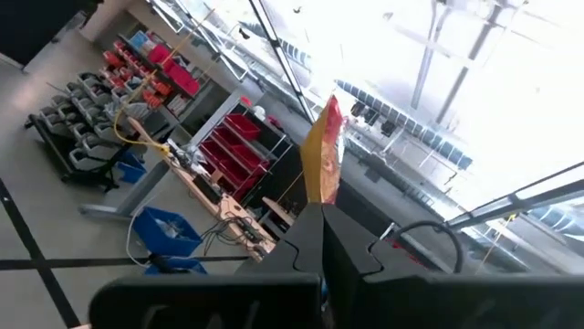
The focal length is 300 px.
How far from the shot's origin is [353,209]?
15.523ft

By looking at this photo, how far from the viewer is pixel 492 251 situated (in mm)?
4160

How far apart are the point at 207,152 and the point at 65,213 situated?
2980 mm

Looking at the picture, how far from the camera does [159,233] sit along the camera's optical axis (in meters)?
2.560

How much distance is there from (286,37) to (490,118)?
283.9cm

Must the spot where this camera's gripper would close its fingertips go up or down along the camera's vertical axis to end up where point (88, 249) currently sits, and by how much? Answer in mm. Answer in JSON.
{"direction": "down", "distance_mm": 549}

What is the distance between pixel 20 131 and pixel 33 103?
33.67 inches

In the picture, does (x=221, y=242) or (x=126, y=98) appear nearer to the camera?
(x=126, y=98)

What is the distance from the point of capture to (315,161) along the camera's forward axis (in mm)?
118

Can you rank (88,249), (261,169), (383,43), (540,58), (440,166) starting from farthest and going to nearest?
(261,169) > (440,166) > (383,43) > (540,58) > (88,249)

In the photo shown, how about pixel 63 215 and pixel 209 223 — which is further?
pixel 209 223

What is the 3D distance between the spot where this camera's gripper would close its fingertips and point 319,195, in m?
0.009

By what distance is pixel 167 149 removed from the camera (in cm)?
229.6

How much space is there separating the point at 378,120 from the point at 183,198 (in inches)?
122.04

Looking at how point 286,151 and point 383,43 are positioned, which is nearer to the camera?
point 383,43

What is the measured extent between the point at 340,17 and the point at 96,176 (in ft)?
10.129

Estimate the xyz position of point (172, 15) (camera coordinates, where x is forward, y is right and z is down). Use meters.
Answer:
(5.220, -2.183, -2.707)

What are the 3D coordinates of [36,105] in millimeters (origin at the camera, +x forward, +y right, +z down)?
(3271, -2894, -689)

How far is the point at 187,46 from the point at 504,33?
16.182 feet

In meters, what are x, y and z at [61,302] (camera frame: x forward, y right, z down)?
(1.527, -1.218, 0.704)

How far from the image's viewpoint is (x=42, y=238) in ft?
5.881

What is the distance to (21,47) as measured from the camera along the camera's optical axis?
3494mm

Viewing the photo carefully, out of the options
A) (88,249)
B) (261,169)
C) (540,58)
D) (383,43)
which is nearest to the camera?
(88,249)

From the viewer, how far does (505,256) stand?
410.9 centimetres

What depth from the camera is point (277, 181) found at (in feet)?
16.246

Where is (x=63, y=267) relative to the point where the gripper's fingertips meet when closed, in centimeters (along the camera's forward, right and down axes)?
(161.8, -137.7, 57.3)

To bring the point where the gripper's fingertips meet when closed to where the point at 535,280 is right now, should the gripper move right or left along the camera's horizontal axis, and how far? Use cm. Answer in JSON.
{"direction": "right", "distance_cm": 1.9}
